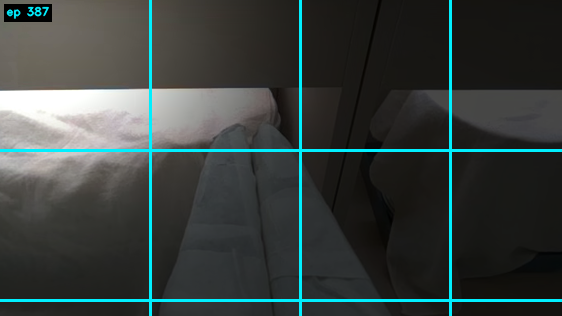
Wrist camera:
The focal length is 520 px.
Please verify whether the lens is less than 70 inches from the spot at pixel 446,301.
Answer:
Yes.
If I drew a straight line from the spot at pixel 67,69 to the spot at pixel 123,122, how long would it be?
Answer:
10.5 inches.
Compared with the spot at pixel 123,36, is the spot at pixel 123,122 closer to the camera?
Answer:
No.
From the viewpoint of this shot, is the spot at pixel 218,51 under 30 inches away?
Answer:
Yes.
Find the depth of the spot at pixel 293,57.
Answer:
16.2 inches.
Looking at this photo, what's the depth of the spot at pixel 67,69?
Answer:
15.5 inches.
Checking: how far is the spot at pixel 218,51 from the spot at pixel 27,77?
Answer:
6.2 inches.
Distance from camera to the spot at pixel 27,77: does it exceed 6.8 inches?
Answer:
Yes.
